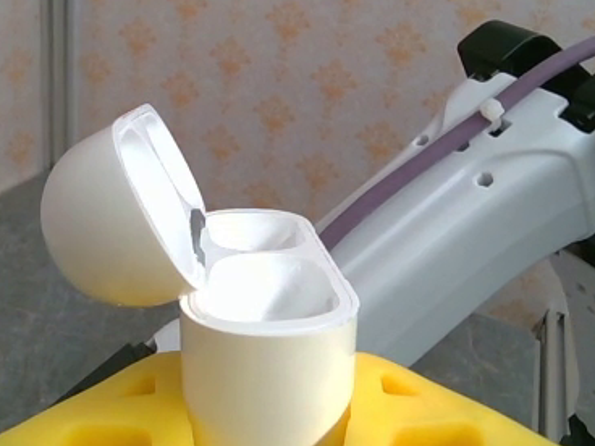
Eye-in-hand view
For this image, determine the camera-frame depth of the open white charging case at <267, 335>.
2.6 in
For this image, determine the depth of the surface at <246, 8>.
30.6 in
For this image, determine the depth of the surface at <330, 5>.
29.1 in
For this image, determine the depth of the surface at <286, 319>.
3.0 in
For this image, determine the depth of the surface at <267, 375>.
2.7 in
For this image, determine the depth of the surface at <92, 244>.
2.6 in
